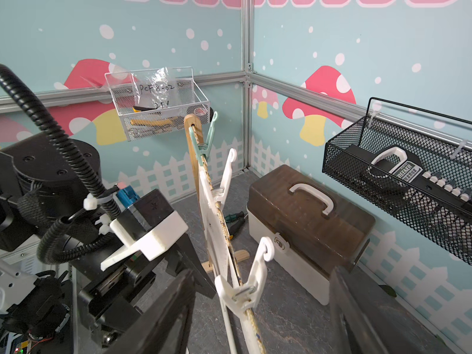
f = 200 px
Edge to edge, how wide is the brown-lidded box? 18.4 cm.
